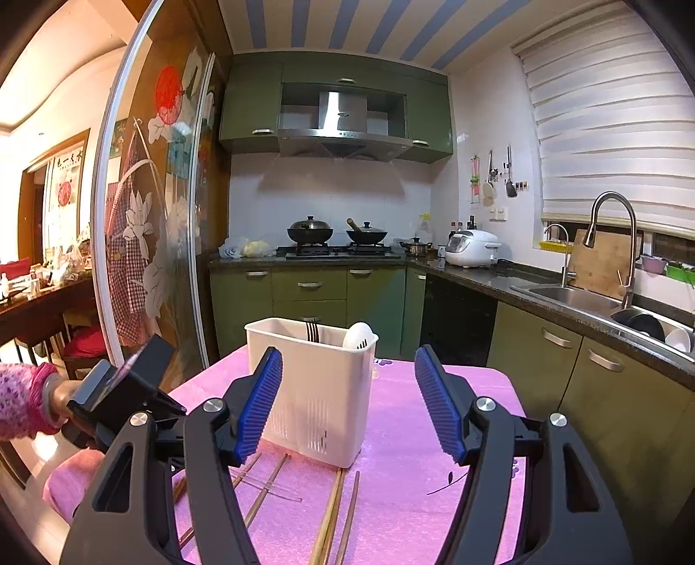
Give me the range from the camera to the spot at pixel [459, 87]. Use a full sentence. In camera coordinates, the spot at pixel [459, 87] has a depth of 5.3 feet.
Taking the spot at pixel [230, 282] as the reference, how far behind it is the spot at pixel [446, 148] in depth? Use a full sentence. In this image, the spot at pixel [446, 148] is behind the spot at pixel [230, 282] by roughly 0.8 feet.
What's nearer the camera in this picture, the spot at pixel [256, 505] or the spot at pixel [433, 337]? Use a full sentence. Between the spot at pixel [256, 505] and the spot at pixel [433, 337], the one closer to the camera is the spot at pixel [256, 505].
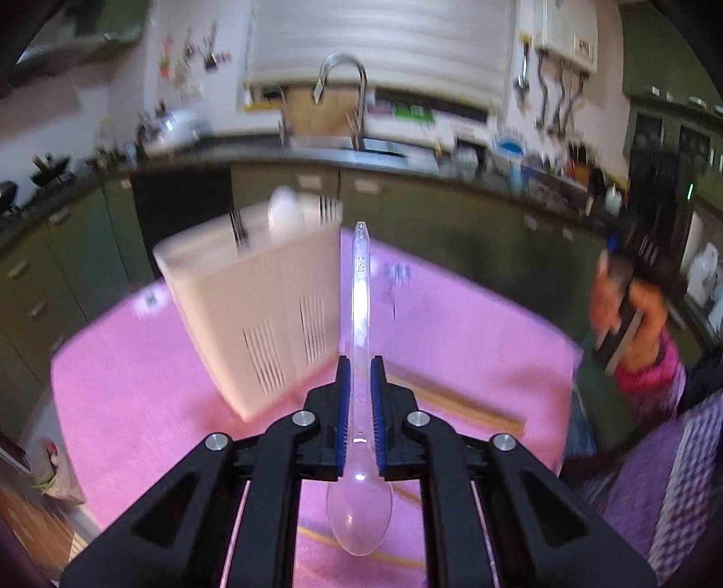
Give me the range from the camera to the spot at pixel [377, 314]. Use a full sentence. In camera coordinates, the spot at pixel [377, 314] has a depth of 1.2 feet.
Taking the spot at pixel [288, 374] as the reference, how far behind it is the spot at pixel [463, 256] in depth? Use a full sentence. In this image, the spot at pixel [463, 256] is behind the spot at pixel [288, 374] by roughly 2.3 feet.
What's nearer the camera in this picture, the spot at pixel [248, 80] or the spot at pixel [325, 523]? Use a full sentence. Between the spot at pixel [248, 80] and the spot at pixel [325, 523], the one closer to the camera is the spot at pixel [325, 523].
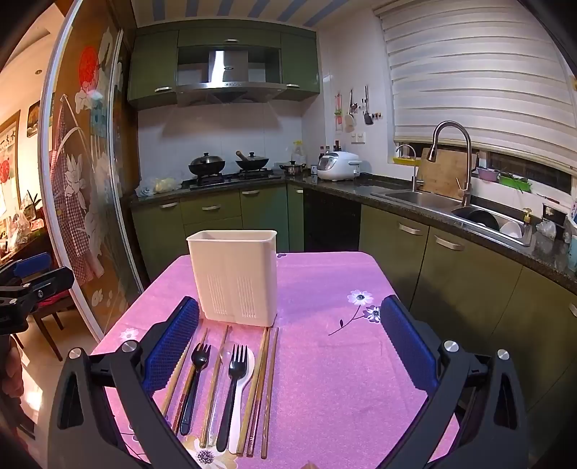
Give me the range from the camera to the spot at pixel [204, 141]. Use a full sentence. In camera coordinates, the spot at pixel [204, 141] has a depth of 6.3 feet.
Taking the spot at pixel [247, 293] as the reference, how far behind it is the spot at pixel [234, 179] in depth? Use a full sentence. In this image, the spot at pixel [234, 179] is behind the spot at pixel [247, 293] by roughly 4.9 feet.
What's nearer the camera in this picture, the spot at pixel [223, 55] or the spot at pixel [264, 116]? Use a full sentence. Between the spot at pixel [223, 55] and the spot at pixel [264, 116], the one closer to the camera is the spot at pixel [223, 55].
